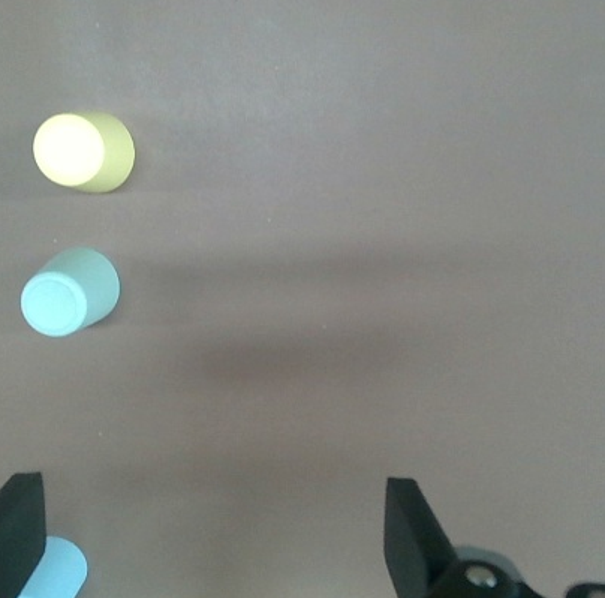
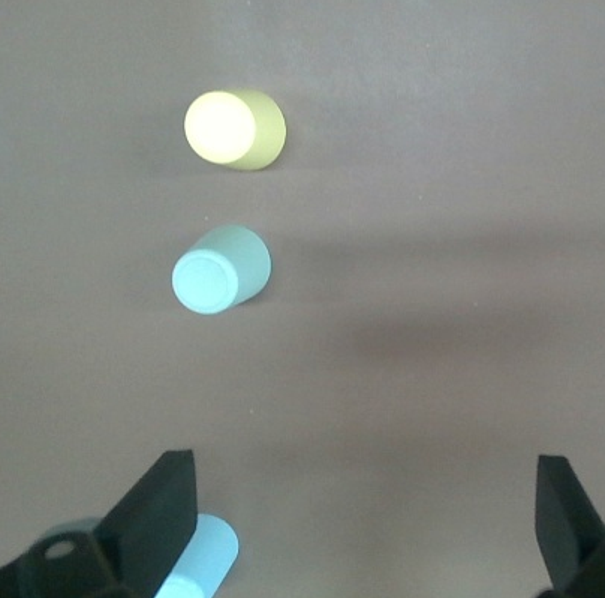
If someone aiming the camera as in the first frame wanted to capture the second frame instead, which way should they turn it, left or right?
left
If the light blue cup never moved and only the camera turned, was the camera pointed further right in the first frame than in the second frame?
yes
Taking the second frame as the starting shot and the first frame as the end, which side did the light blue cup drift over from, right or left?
right
